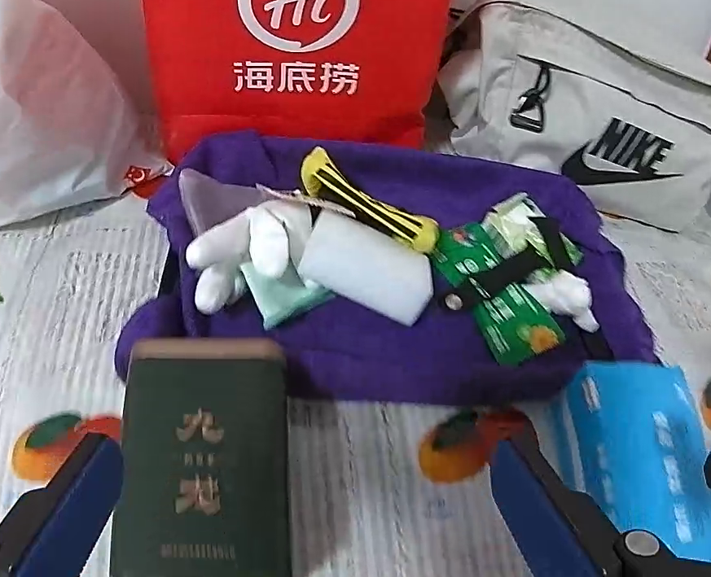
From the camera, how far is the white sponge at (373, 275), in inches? 12.0in
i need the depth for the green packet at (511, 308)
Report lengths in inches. 13.6in
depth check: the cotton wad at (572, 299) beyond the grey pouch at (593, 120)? nope
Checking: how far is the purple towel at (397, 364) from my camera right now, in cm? 27.6cm
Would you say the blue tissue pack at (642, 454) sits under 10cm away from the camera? nope
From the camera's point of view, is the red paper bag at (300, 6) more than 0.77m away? nope
